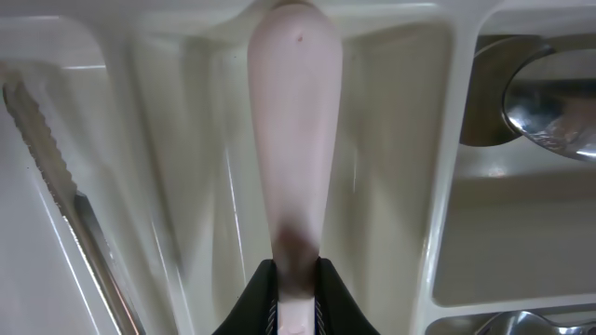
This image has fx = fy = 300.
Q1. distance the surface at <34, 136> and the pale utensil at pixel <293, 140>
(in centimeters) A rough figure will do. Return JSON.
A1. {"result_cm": 11}

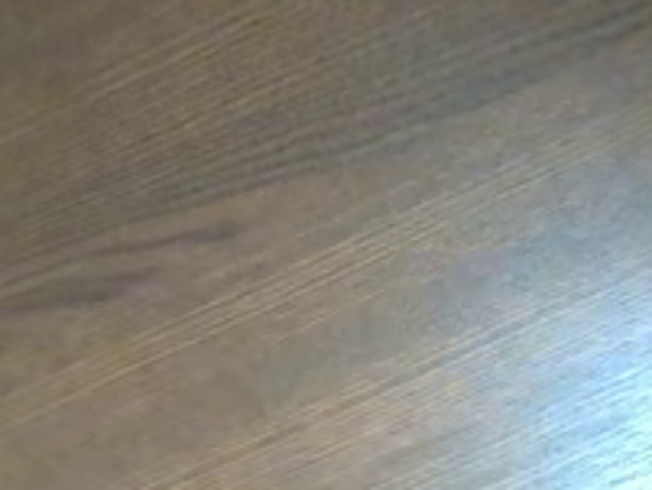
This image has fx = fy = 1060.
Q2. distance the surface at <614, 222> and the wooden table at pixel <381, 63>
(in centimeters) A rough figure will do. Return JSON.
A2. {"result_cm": 10}

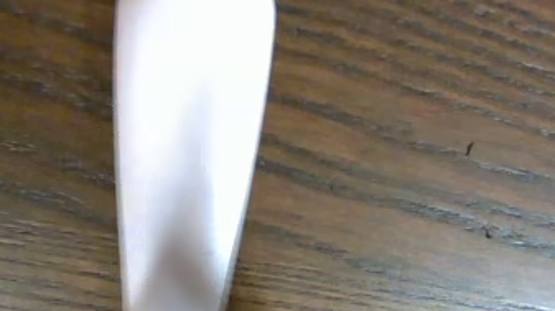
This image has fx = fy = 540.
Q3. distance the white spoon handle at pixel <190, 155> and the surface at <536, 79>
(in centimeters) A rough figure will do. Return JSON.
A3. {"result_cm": 6}

